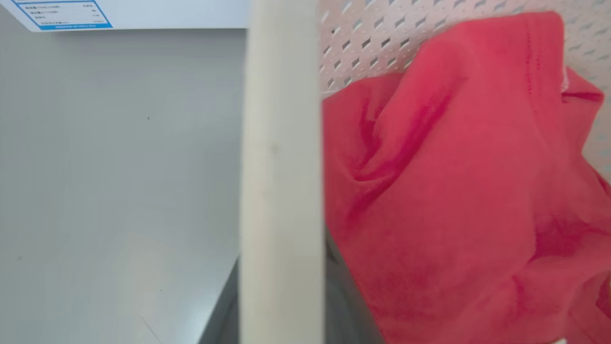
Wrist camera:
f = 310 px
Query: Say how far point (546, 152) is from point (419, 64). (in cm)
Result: 7.0
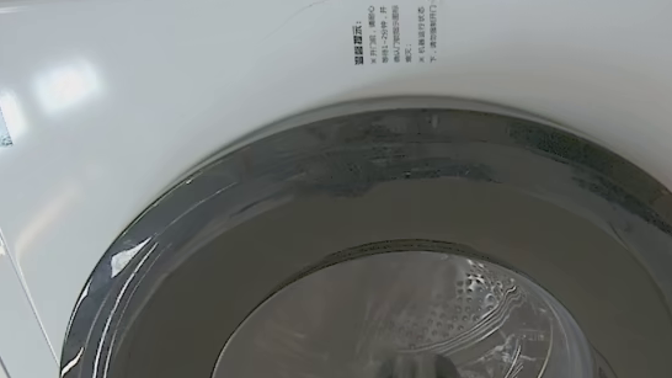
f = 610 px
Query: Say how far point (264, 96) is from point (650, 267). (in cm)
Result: 27.5
